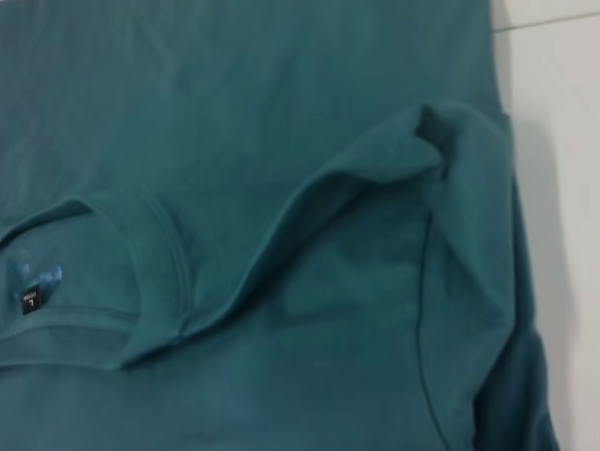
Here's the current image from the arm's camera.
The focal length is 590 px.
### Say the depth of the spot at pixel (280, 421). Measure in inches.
Around 9.9 in.

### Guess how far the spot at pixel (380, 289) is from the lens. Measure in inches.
10.3 in from the camera.

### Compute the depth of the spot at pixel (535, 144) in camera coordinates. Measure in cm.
Maybe 27.5 cm.

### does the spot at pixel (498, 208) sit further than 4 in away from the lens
yes

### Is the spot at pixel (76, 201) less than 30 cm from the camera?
no

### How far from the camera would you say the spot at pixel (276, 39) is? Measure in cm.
37.5 cm, roughly.

